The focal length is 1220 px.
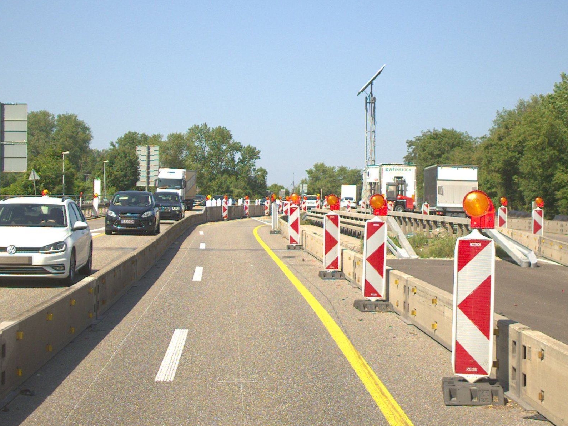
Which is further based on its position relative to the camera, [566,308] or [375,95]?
[375,95]

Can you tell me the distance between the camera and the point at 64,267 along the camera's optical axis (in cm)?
2031

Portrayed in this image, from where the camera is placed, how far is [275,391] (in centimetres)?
945

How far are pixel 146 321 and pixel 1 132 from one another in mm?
54625

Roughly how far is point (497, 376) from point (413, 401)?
2.18 ft

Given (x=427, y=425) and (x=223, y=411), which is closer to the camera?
(x=427, y=425)

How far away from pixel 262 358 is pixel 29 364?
257 centimetres

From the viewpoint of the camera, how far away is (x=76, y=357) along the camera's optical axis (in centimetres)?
1126

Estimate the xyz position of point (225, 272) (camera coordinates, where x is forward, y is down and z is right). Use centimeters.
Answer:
(2345, 113, -113)

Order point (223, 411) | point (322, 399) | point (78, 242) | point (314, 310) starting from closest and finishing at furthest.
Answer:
point (223, 411) < point (322, 399) < point (314, 310) < point (78, 242)

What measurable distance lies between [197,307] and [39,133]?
55286 millimetres

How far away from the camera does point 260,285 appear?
2008 cm

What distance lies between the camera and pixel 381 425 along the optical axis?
8198mm

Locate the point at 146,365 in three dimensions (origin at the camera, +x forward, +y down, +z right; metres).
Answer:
(10.77, 1.34, -1.22)

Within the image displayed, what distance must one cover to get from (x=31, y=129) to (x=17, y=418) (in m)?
63.1

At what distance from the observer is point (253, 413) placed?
28.0 ft

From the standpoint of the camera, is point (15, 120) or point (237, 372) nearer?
point (237, 372)

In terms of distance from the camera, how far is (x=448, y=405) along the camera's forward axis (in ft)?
29.3

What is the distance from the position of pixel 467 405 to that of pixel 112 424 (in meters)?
2.58

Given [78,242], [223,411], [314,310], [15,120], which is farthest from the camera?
[15,120]

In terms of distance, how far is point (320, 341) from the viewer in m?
12.8

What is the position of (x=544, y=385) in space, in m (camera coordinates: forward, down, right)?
(8.52, 1.19, 1.81)

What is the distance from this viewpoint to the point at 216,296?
714 inches
